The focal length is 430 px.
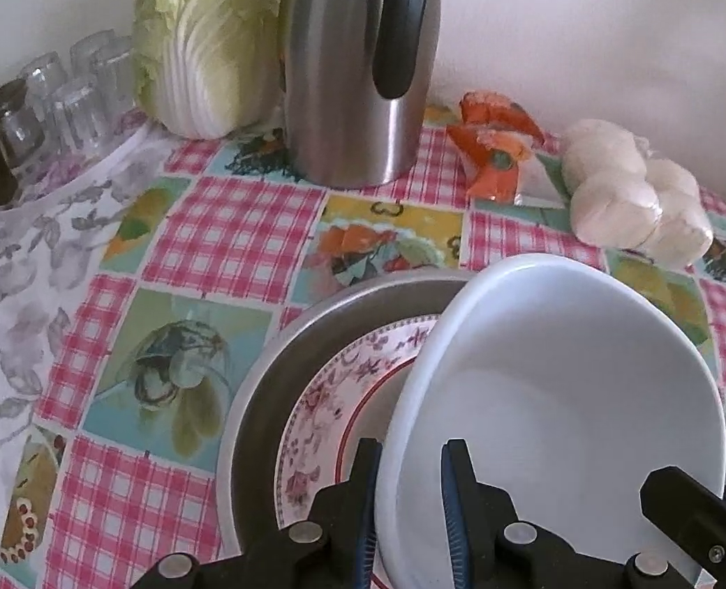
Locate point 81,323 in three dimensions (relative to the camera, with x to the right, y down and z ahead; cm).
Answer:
(-21.9, 1.6, 28.0)

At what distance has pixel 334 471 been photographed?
0.645 ft

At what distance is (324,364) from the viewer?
0.691 feet

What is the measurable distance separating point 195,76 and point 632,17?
0.441m

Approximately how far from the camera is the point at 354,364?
21.6 centimetres

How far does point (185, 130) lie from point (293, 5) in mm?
166

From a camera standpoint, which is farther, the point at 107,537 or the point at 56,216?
the point at 56,216

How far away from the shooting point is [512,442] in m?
0.141

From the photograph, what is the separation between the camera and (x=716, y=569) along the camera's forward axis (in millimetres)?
66

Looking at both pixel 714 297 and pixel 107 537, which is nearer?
pixel 107 537

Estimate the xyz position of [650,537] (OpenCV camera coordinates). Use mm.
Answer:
(97, 82, 104)

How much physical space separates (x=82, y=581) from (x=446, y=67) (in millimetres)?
575

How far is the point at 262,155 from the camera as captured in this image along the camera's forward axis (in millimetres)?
389

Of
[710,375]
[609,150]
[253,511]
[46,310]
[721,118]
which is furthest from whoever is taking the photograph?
[721,118]

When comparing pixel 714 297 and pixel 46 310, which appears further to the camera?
pixel 714 297

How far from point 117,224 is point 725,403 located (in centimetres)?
54.8

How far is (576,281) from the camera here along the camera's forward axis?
0.115m

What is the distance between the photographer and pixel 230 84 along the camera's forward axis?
0.329 m

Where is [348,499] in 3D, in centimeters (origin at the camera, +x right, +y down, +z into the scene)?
(-0.4, 4.3, 8.4)

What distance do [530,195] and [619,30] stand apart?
9.91 inches

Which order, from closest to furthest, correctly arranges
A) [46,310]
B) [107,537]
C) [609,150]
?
1. [107,537]
2. [46,310]
3. [609,150]

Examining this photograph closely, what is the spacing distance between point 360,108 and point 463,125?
0.389 ft

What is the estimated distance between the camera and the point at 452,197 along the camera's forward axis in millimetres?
361
